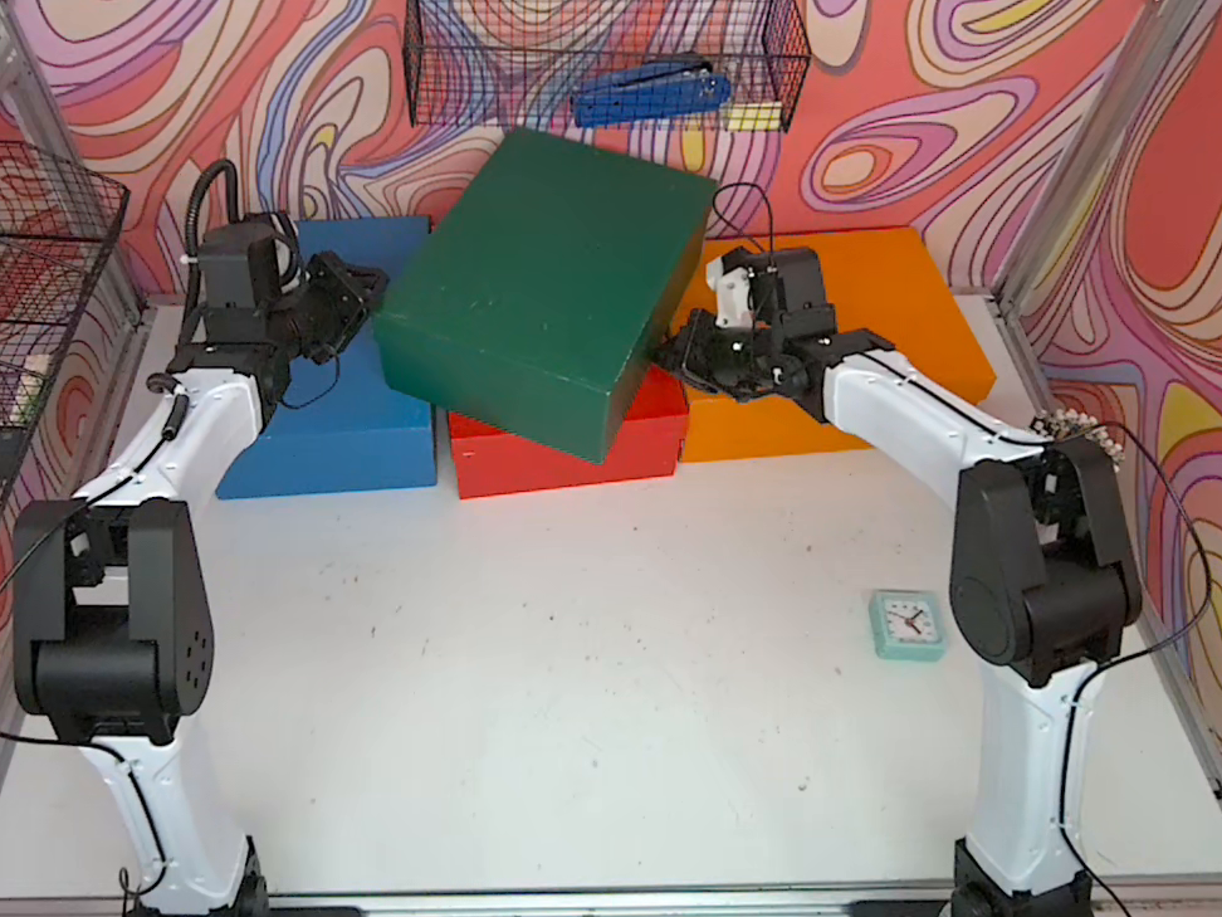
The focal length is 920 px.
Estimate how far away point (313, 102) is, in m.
1.055
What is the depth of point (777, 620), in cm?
93.9
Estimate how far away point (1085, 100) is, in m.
1.048
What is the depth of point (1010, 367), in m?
1.161
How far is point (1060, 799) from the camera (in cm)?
61.1
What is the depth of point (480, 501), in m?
1.038
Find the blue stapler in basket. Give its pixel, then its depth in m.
(658, 89), 0.831 m
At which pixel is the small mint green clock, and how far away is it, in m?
(908, 632), 0.911 m
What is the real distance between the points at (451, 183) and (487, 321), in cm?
29.2
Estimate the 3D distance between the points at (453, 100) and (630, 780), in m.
0.741
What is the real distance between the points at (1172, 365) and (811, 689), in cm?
51.0
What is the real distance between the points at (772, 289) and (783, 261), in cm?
2.8
